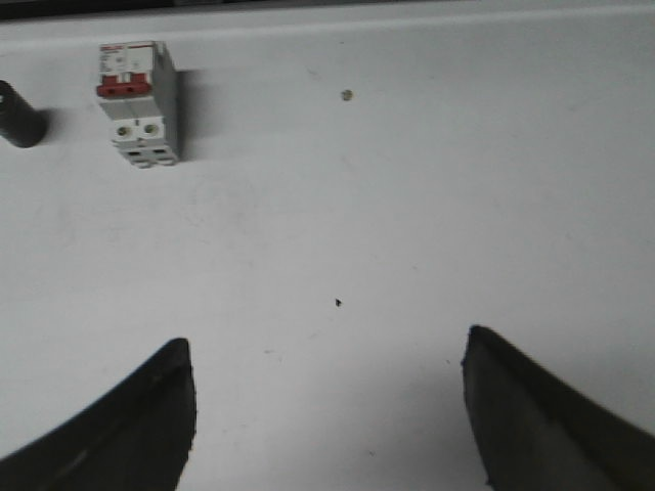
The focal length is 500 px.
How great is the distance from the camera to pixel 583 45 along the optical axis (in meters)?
0.420

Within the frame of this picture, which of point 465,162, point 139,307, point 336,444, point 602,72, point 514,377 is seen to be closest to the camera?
point 514,377

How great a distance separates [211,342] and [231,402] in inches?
1.65

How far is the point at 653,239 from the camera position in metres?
0.373

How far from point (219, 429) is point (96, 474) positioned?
0.279m

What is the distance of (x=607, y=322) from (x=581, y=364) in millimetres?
36

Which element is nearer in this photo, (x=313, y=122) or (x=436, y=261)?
(x=436, y=261)

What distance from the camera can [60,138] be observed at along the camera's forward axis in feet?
1.256

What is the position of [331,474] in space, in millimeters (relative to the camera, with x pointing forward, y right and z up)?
(322, 4, -153)

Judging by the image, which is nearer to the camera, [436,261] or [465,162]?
[436,261]

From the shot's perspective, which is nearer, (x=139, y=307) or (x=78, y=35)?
(x=139, y=307)

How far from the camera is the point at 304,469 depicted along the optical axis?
0.323 metres

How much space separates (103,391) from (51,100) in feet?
0.733

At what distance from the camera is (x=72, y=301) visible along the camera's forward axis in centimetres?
34.9

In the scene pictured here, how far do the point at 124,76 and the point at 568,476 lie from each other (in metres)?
0.324

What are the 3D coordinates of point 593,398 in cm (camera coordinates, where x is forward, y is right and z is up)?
(34.0, 18.0, -11.0)

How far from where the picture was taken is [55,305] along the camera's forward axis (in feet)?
1.143

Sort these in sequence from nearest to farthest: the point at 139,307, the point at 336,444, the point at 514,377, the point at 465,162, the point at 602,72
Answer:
the point at 514,377 < the point at 336,444 < the point at 139,307 < the point at 465,162 < the point at 602,72

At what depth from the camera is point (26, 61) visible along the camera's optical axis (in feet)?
1.312

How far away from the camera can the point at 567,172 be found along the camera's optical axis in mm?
387

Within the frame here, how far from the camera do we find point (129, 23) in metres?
0.411

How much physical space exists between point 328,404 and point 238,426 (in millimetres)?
59

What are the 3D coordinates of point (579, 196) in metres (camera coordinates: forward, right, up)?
(0.382, 0.192, 0.028)
